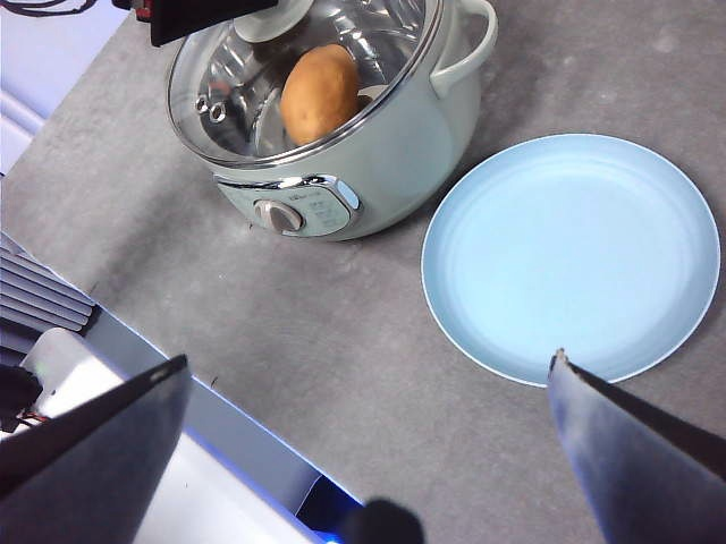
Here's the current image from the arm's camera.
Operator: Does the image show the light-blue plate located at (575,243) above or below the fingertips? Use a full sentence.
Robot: The light-blue plate located at (575,243) appears above the fingertips in the image.
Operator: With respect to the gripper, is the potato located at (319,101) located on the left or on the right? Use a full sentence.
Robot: Relative to the gripper, the potato located at (319,101) is on the left.
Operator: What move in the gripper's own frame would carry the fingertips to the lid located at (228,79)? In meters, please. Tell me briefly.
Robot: Shift 0.126 m left, 0.066 m up and 0.371 m forward.
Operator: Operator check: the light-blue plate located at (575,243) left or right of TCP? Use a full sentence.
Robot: For alignment with the light-blue plate located at (575,243), the direction of travel is right.
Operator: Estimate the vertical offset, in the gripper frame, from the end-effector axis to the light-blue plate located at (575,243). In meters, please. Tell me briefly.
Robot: It's 0.048 m down in the gripper's frame.
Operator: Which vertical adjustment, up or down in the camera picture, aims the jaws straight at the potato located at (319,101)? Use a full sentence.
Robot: In the wrist camera image, pointing straight at the potato located at (319,101) requires the gripper to move up.
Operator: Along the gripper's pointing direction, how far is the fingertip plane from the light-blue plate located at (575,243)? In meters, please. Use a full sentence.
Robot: Depth-wise, along the approach, the light-blue plate located at (575,243) lies in front of the fingers by 0.252 m.
